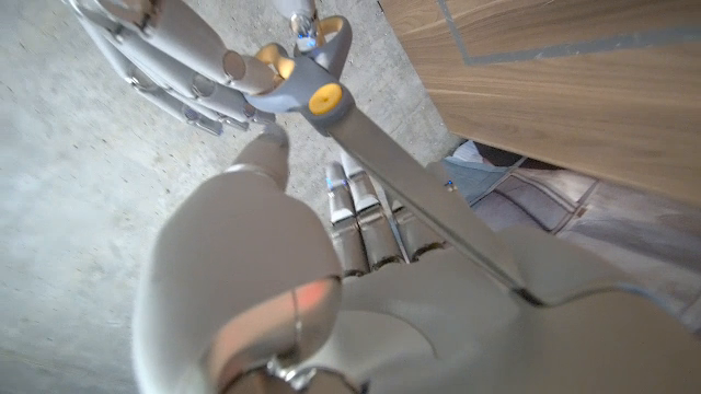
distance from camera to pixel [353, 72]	68 centimeters
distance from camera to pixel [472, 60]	51 centimeters
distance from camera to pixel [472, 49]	48 centimeters
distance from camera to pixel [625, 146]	38 centimeters
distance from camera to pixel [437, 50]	57 centimeters
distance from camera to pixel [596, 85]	35 centimeters
